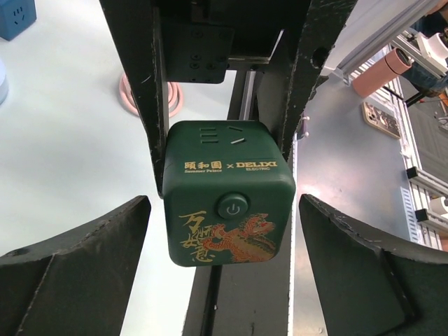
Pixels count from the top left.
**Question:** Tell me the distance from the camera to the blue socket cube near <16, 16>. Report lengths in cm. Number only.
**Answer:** 35.6

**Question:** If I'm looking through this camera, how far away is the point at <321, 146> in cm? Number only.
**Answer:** 59.9

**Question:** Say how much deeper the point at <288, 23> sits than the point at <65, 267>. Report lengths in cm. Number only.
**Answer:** 5.4

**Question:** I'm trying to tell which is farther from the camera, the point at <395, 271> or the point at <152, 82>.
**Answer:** point at <152, 82>

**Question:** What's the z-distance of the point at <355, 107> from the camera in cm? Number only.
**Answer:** 74.4

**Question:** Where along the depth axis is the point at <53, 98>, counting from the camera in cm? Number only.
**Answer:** 36.5

